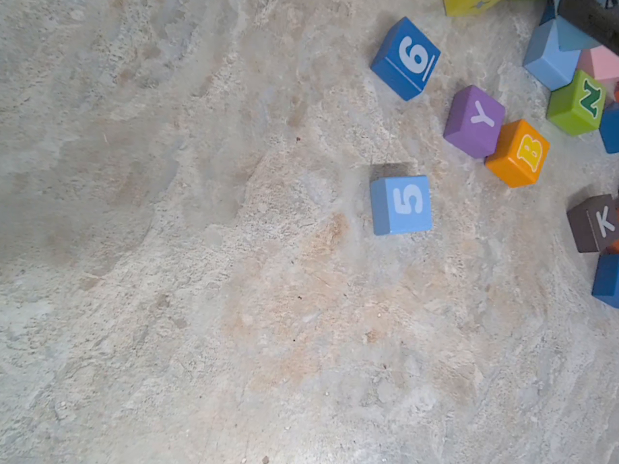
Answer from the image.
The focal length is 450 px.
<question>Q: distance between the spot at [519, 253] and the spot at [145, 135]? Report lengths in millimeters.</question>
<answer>249 millimetres</answer>
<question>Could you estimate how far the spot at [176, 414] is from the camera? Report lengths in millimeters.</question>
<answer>207 millimetres</answer>
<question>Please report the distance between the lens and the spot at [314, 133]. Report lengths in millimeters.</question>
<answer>252 millimetres</answer>
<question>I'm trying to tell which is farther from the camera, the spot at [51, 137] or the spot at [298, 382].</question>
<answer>the spot at [298, 382]</answer>
